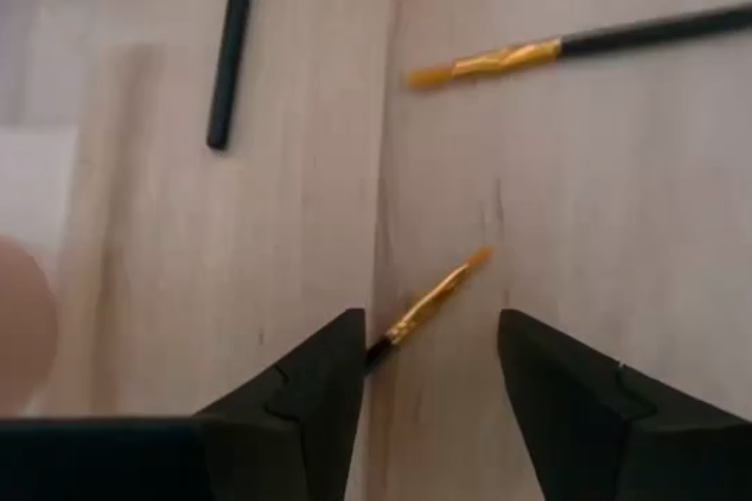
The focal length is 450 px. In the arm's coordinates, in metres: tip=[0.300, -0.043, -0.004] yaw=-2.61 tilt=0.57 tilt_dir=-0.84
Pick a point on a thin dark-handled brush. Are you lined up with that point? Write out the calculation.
Thin dark-handled brush: at (666, 29)
Where the gripper would land: (436, 333)
Gap right in the picture ≈ 0.061 m
Gap up in the picture ≈ 0.077 m
Picture right, in the arm's axes = (cos(yaw), sin(yaw)) = (cos(-2.61), sin(-2.61)) = (-0.862, -0.507)
Picture up, in the arm's axes = (-sin(yaw), cos(yaw)) = (0.507, -0.862)
Move = gap right * picture right + gap up * picture up = 0.061 * (-0.862, -0.507) + 0.077 * (0.507, -0.862) = (-0.014, -0.097) m
New position = tip + move = (0.300, -0.043) + (-0.014, -0.097) = (0.286, -0.140) m
Length of the move = sqrt((-0.014)^2 + (-0.097)^2) = 0.098 m
Lined up (within 0.02 m)? 0.098 >= 0.02, so no
